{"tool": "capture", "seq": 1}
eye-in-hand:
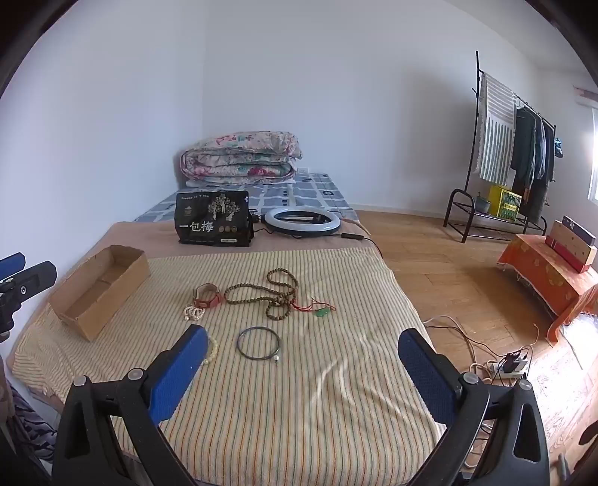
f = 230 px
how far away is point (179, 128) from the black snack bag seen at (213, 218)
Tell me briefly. Around 1041 mm.
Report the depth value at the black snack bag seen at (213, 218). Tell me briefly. The camera is 610 mm from the black snack bag seen at (213, 218).
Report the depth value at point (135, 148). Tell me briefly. Roughly 779 mm from the viewpoint.
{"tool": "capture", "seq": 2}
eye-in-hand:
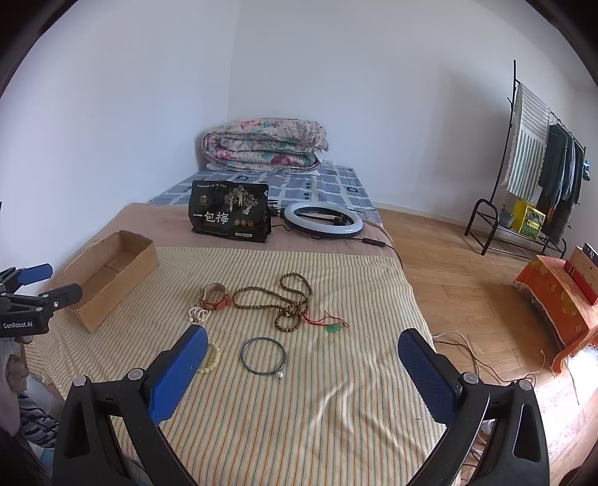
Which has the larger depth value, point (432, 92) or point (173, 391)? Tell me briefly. Point (432, 92) is the more distant one.
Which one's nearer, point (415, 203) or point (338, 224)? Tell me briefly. Looks like point (338, 224).
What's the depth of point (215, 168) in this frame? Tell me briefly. 1261 mm from the camera.
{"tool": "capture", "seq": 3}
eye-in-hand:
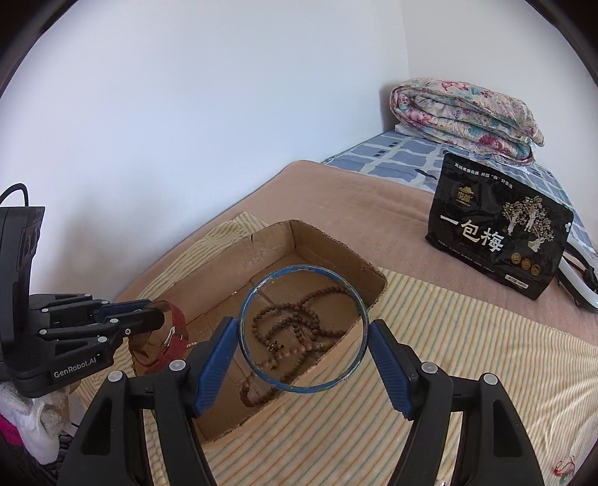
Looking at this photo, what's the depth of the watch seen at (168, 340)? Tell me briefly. About 136 mm.
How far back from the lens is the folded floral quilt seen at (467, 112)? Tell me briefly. It's 623 mm away.
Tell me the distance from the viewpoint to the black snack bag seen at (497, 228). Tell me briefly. It's roughly 239 mm from the lens.
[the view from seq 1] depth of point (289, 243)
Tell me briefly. About 655 mm from the camera.
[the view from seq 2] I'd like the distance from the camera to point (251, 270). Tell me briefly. Depth: 500 mm.
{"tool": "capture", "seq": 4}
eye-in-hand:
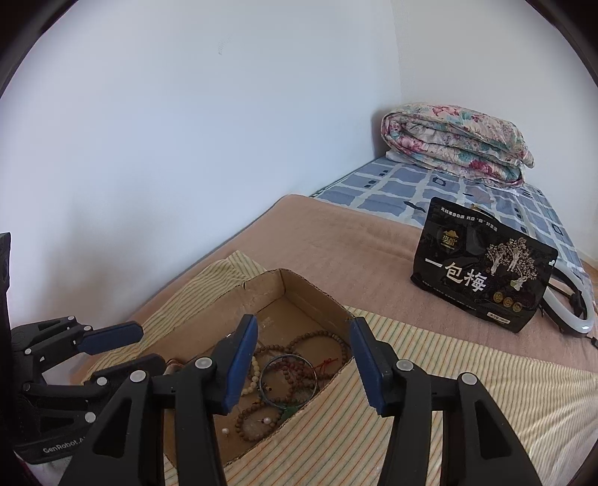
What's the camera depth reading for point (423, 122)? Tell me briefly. The camera is 757 mm from point (423, 122).
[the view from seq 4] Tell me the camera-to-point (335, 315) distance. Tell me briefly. It's 278 mm away.
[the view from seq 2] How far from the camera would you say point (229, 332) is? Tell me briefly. About 361 mm from the camera.
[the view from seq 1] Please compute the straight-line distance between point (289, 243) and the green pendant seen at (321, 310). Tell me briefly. Around 277 mm.
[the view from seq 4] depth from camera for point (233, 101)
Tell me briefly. About 393 mm from the camera.
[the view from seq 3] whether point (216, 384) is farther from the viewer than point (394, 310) No
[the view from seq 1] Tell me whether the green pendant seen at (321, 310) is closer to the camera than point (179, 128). Yes
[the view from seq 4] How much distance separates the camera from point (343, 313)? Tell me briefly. About 261 mm.
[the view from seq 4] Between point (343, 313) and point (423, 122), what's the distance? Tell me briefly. It's about 951 mm.
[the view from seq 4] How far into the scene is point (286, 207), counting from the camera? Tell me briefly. Its depth is about 589 mm.
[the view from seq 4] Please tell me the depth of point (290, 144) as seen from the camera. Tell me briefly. I'd estimate 578 mm.
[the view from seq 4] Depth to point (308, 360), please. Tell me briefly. 271 mm from the camera.
